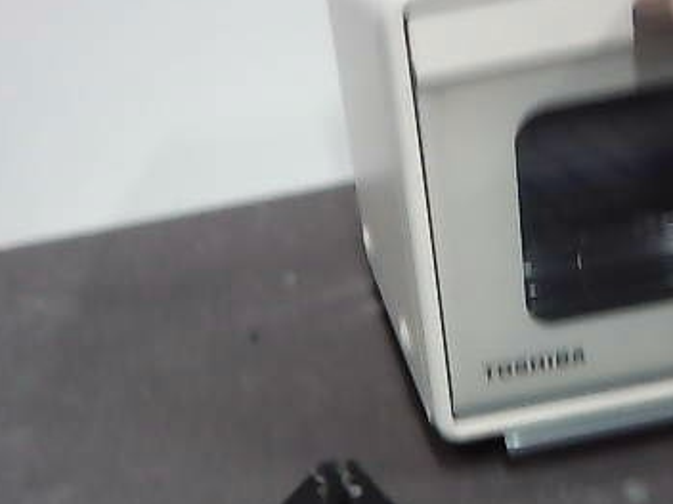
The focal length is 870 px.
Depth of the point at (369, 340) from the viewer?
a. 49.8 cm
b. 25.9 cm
a
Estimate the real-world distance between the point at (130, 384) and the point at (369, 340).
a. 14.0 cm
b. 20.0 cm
a
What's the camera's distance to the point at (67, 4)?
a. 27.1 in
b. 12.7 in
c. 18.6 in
a
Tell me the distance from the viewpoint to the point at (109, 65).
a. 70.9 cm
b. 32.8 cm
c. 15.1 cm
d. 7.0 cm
a
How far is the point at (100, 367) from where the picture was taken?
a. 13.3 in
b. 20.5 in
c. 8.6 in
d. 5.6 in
b
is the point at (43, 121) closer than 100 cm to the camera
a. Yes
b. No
a
